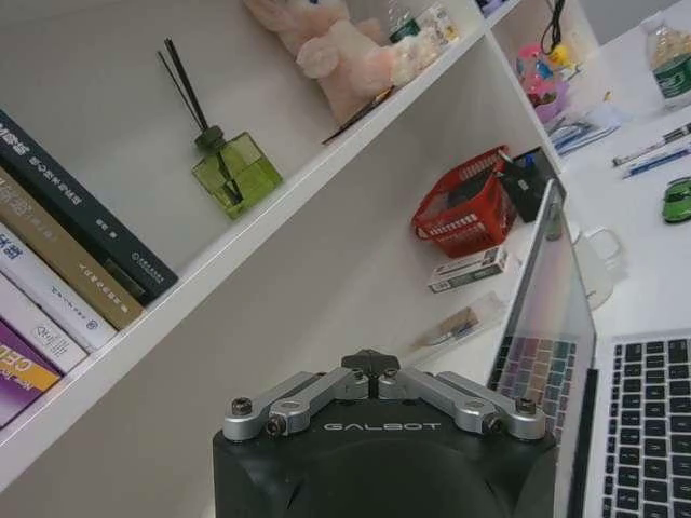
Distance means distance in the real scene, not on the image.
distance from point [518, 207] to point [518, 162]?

9.1 centimetres

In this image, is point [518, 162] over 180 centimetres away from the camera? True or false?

false

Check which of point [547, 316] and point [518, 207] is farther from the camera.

point [518, 207]

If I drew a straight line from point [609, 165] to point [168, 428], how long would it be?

85.5 centimetres

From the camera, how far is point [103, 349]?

28.3 centimetres

